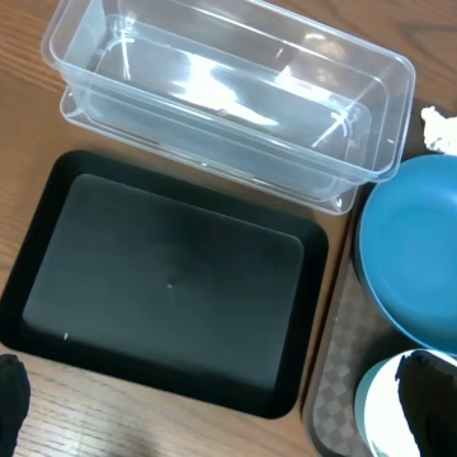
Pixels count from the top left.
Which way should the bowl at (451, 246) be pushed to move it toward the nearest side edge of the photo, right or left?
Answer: Right
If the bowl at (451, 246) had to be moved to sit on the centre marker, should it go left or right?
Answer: Left
